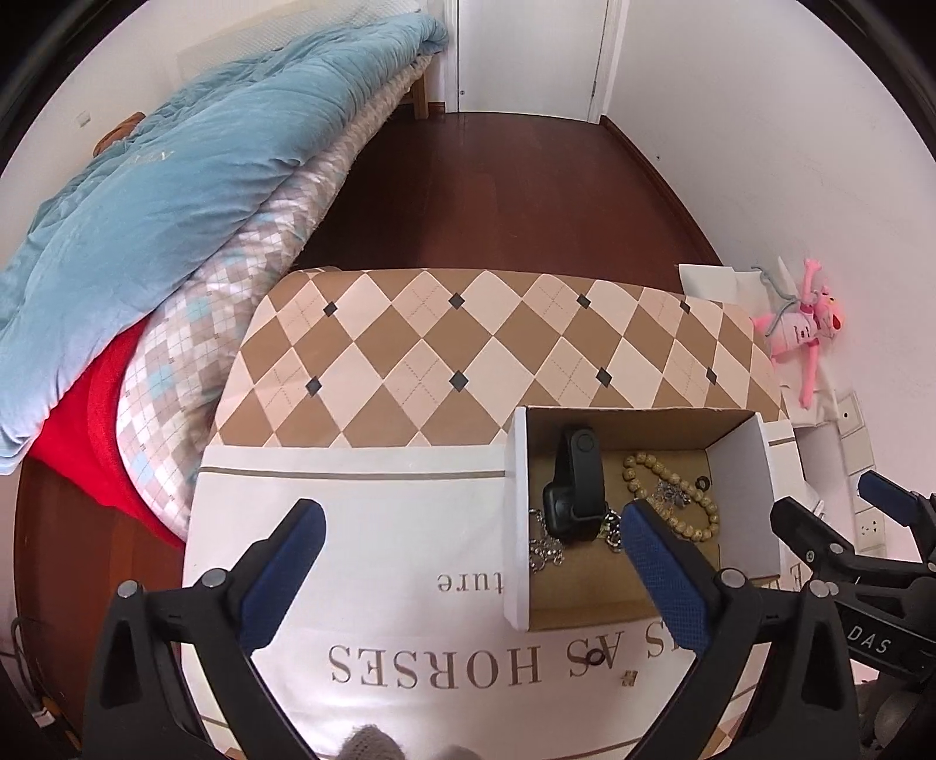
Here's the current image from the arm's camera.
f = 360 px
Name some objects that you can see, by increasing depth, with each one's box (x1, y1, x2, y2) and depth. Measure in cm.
- black smartwatch: [543, 427, 607, 543]; 19.3 cm
- white cardboard box: [504, 407, 783, 631]; 21.8 cm
- silver chain bracelet: [529, 508, 621, 573]; 22.3 cm
- plaid mattress: [116, 56, 431, 540]; 26.6 cm

